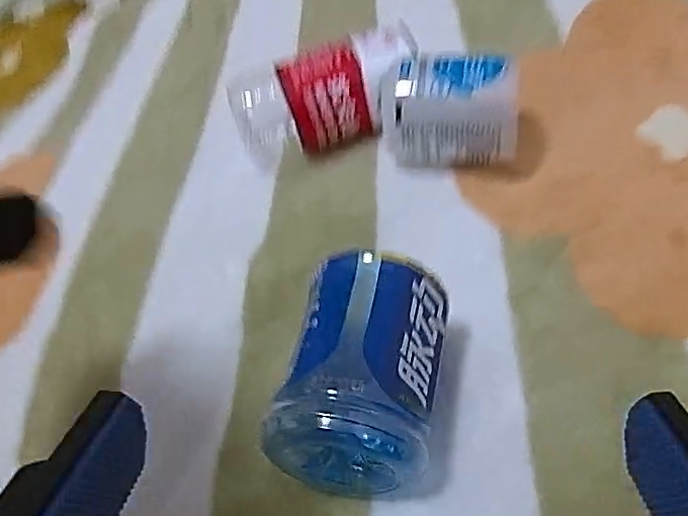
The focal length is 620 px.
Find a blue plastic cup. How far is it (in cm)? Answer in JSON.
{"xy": [368, 371], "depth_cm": 22.5}
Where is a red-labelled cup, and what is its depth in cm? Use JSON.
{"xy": [314, 100], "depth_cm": 38.7}
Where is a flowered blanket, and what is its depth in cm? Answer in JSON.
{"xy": [582, 498], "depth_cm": 21.5}
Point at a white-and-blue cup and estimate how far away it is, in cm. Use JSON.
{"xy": [455, 108], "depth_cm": 33.4}
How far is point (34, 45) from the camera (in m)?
0.713
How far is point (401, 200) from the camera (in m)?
0.363
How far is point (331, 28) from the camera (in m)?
0.512
